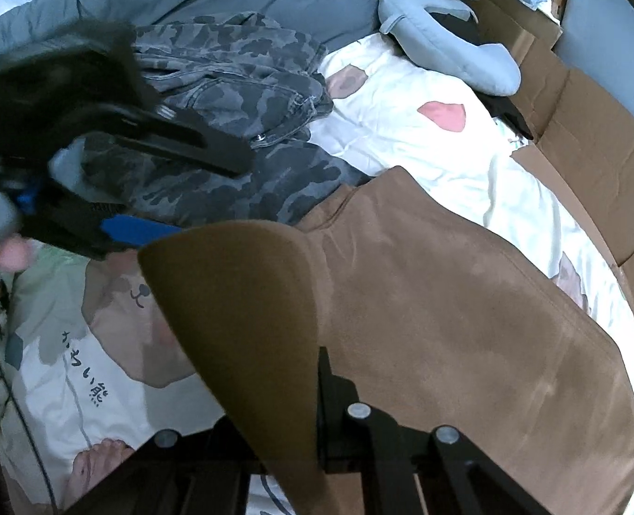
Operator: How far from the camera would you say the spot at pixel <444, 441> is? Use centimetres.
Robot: 6.0 cm
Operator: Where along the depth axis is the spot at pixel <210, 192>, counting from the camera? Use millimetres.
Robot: 274 mm
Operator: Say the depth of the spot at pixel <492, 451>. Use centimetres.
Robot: 15.9 cm
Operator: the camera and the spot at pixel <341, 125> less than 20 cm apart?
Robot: No
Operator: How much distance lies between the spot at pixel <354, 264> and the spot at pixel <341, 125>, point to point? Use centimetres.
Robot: 20.9 cm
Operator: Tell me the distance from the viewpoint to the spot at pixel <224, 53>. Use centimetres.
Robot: 29.0 cm
